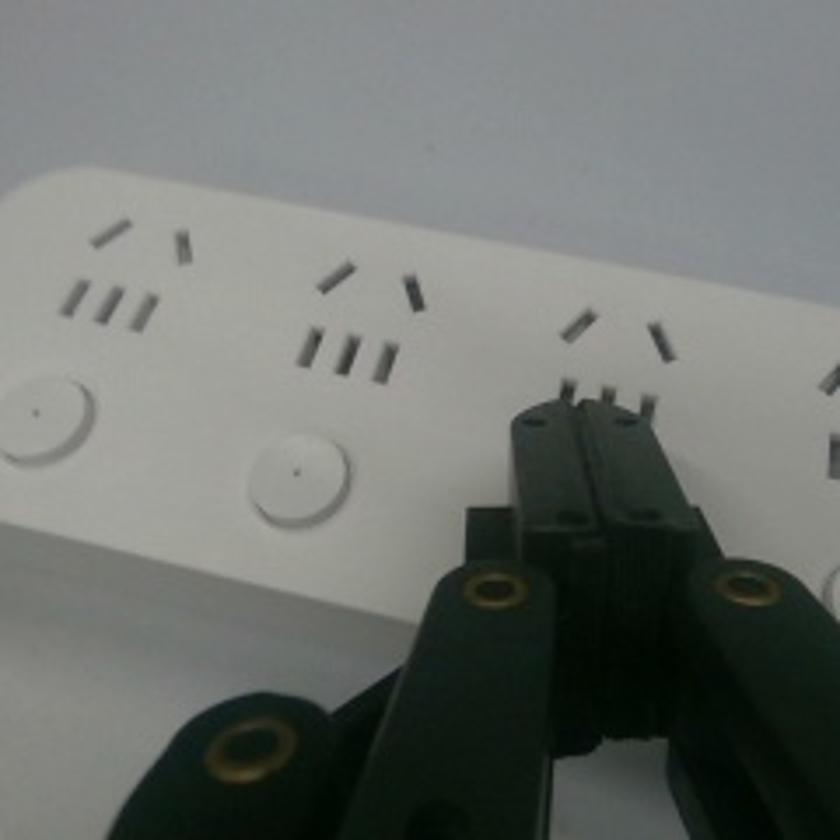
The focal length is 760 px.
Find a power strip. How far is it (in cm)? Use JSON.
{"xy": [204, 379], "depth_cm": 11.8}
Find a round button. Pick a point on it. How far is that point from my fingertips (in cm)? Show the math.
Where the fingertips would meet: at (548, 478), depth ≈ 11.2 cm
Round button: at (302, 467), depth ≈ 11.0 cm
Ahead = object depth - fingertip depth = 11.0 - 11.2 = -0.2 cm
Right of the fingertips ≈ -3.6 cm
Down from the fingertips ≈ -0.2 cm
Straight-line distance = √(ahead² + right² + down²) = √((-0.2)² + (-3.6)² + (-0.2)²) = 3.6 cm
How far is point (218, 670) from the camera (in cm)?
12.9
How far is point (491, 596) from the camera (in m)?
0.075
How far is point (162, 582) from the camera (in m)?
0.117
